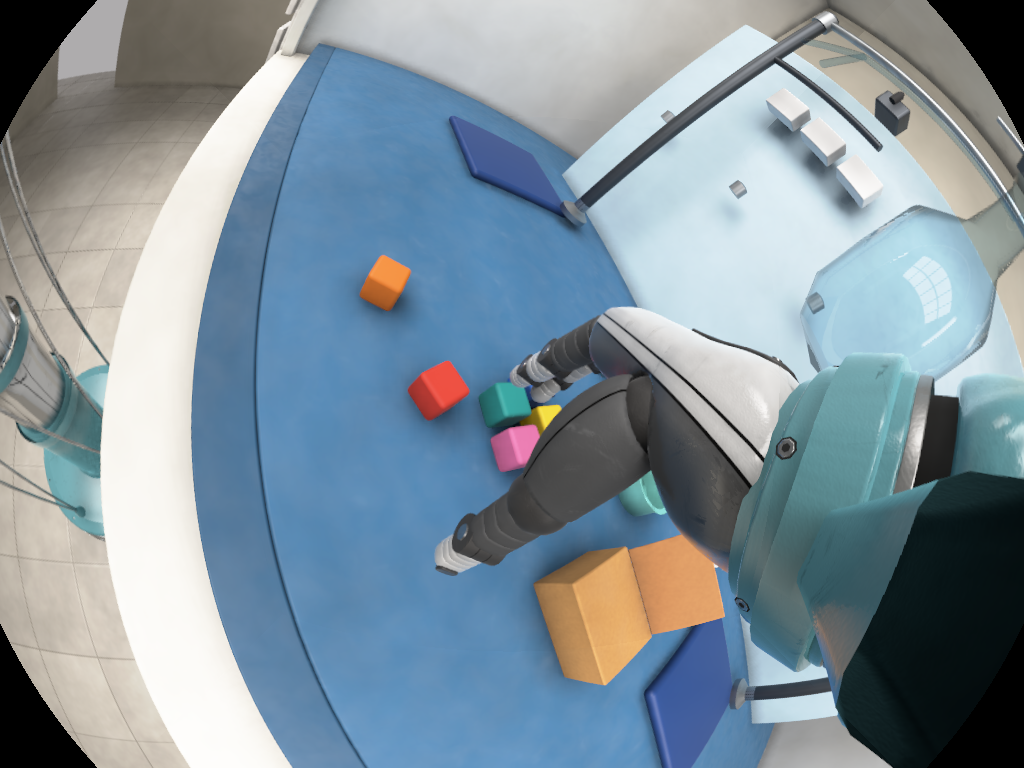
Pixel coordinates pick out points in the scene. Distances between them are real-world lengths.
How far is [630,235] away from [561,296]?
42.4 centimetres

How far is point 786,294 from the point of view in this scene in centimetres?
55.2

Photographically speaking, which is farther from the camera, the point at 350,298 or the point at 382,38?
the point at 382,38

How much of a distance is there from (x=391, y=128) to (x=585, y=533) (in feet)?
2.579

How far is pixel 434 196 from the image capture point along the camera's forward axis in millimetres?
498

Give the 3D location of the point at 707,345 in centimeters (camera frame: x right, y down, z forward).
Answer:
(4.8, -0.9, 7.4)

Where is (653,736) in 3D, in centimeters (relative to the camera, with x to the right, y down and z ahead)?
(21.9, 54.6, 28.9)

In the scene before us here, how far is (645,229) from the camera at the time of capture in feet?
2.649

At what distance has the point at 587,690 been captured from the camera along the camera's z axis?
0.283m

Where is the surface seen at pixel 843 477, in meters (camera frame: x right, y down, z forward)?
(0.043, 0.012, 0.028)

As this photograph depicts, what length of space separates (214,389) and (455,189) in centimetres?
51.7

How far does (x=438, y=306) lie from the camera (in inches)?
15.81

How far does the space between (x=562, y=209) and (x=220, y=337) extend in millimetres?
763

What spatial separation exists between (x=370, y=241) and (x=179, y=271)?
0.247 meters

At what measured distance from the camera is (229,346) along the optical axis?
0.224 m

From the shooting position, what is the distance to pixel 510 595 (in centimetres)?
29.5

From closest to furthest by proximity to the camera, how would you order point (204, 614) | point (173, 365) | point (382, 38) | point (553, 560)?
point (204, 614)
point (173, 365)
point (553, 560)
point (382, 38)

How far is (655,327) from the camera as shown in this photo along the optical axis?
0.095 meters

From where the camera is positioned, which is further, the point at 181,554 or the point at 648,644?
the point at 648,644

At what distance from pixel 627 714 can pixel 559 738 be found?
13.4 cm

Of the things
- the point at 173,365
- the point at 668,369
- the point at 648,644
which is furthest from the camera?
the point at 648,644

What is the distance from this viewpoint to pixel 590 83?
0.940m

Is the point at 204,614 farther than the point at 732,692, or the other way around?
the point at 732,692
